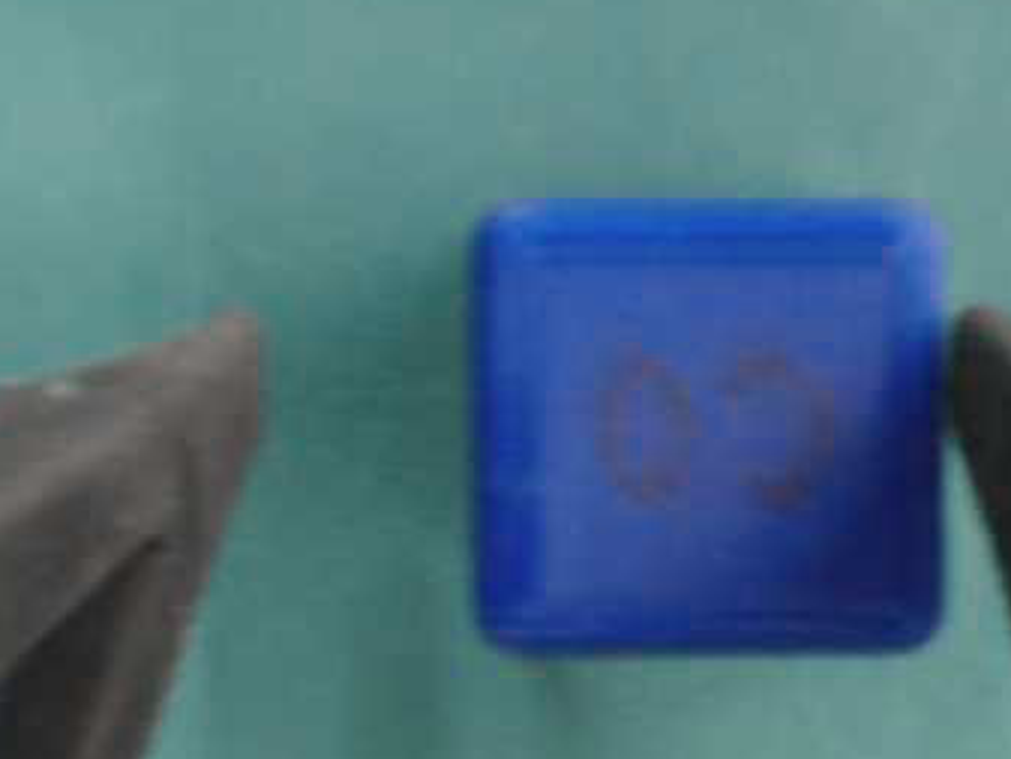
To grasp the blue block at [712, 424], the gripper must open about 3.8 centimetres.
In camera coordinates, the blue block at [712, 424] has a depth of 15.3 centimetres.
